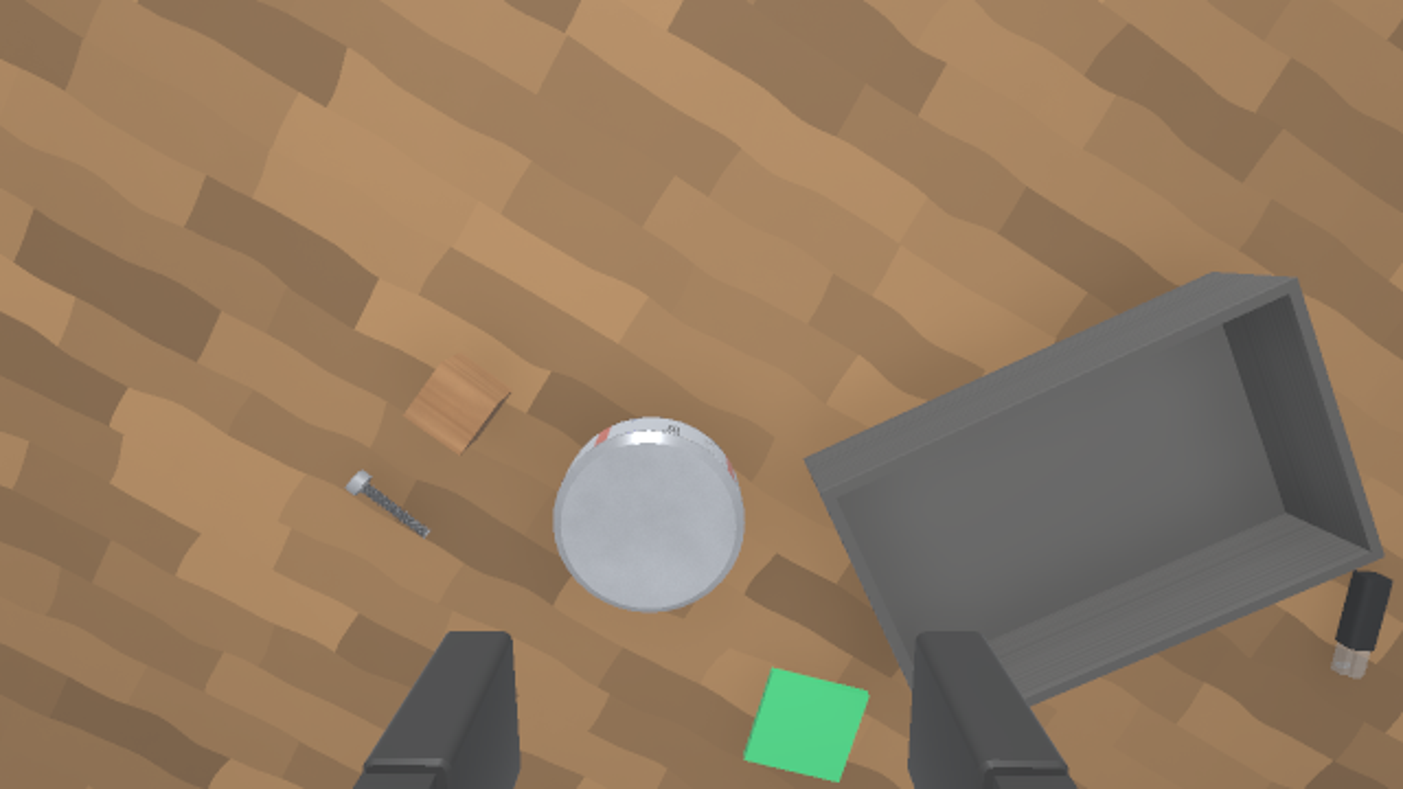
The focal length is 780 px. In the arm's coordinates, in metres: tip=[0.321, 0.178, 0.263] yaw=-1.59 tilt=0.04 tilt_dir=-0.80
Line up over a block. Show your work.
Block: at (457, 402)
Where the gripper would land: (696, 376)
Offset right in the image ~ -0.103 m
Offset up in the image ~ -0.005 m
Image right, in the arm's axes = (cos(yaw), sin(yaw)) = (cos(-1.59), sin(-1.59)) = (-0.019, -1.000)
Image up, in the arm's axes = (-sin(yaw), cos(yaw)) = (1.000, -0.019)
Move = offset right * image right + offset up * image up = -0.103 * (-0.019, -1.000) + (-0.005) * (1.000, -0.019) = (-0.003, 0.103) m
Goal = tip + move = (0.321, 0.178) + (-0.003, 0.103) = (0.318, 0.281) m
Length of the move = sqrt((-0.003)**2 + 0.103**2) = 0.103 m
Lined up before the move (within 0.02 m)? 0.103 >= 0.02, so no
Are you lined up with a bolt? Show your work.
Bolt: at (384, 502)
Where the gripper would land: (696, 376)
Offset right in the image ~ -0.147 m
Offset up in the image ~ -0.058 m
Image right, in the arm's axes = (cos(yaw), sin(yaw)) = (cos(-1.59), sin(-1.59)) = (-0.019, -1.000)
Image up, in the arm's axes = (-sin(yaw), cos(yaw)) = (1.000, -0.019)
Move = offset right * image right + offset up * image up = -0.147 * (-0.019, -1.000) + (-0.058) * (1.000, -0.019) = (-0.055, 0.148) m
Goal = tip + move = (0.321, 0.178) + (-0.055, 0.148) = (0.266, 0.326) m
Length of the move = sqrt((-0.055)**2 + 0.148**2) = 0.158 m
Lined up (within 0.02 m)? 0.158 >= 0.02, so no
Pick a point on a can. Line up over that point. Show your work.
Can: at (649, 516)
Where the gripper would land: (696, 376)
Offset right in the image ~ -0.021 m
Offset up in the image ~ -0.055 m
Image right, in the arm's axes = (cos(yaw), sin(yaw)) = (cos(-1.59), sin(-1.59)) = (-0.019, -1.000)
Image up, in the arm's axes = (-sin(yaw), cos(yaw)) = (1.000, -0.019)
Move = offset right * image right + offset up * image up = -0.021 * (-0.019, -1.000) + (-0.055) * (1.000, -0.019) = (-0.055, 0.022) m
Goal = tip + move = (0.321, 0.178) + (-0.055, 0.022) = (0.266, 0.200) m
Length of the move = sqrt((-0.055)**2 + 0.022**2) = 0.059 m
Lined up before the move (within 0.02 m)? 0.059 >= 0.02, so no
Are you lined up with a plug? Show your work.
Plug: at (1360, 621)
Where the gripper would land: (696, 376)
Offset right in the image ~ 0.325 m
Offset up in the image ~ -0.121 m
Image right, in the arm's axes = (cos(yaw), sin(yaw)) = (cos(-1.59), sin(-1.59)) = (-0.019, -1.000)
Image up, in the arm's axes = (-sin(yaw), cos(yaw)) = (1.000, -0.019)
Move = offset right * image right + offset up * image up = 0.325 * (-0.019, -1.000) + (-0.121) * (1.000, -0.019) = (-0.127, -0.323) m
Goal = tip + move = (0.321, 0.178) + (-0.127, -0.323) = (0.194, -0.145) m
Length of the move = sqrt((-0.127)**2 + (-0.323)**2) = 0.347 m
Lined up (within 0.02 m)? 0.347 >= 0.02, so no
